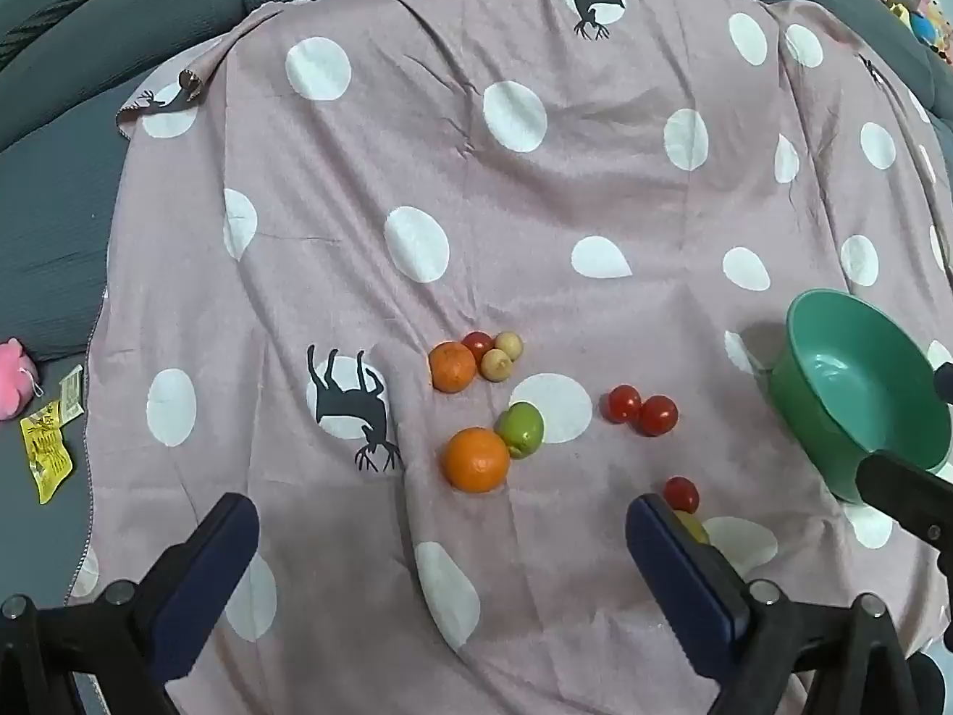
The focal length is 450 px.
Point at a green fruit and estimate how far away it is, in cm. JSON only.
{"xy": [520, 425], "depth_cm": 31.5}
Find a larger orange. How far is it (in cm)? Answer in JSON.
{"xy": [476, 458], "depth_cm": 29.3}
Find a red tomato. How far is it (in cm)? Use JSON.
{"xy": [681, 494], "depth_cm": 26.3}
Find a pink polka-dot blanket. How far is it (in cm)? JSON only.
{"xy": [609, 157], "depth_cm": 39.2}
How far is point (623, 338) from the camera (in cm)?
38.5
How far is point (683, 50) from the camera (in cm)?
32.8
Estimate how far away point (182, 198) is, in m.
0.360
